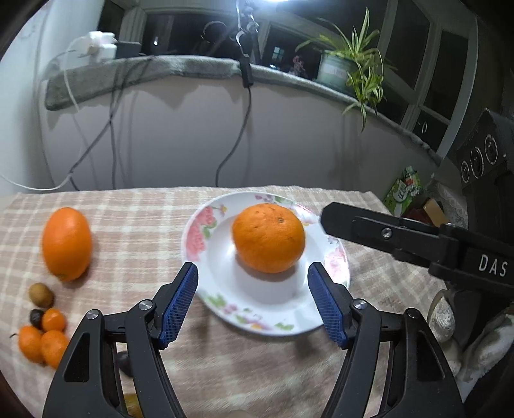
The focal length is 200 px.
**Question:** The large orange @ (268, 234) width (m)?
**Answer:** 0.067 meters

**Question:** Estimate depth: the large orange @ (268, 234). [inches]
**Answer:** 6.7 inches

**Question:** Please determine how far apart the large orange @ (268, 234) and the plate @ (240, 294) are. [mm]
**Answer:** 64 millimeters

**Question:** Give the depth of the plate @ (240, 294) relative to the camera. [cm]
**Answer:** 17.6 centimeters

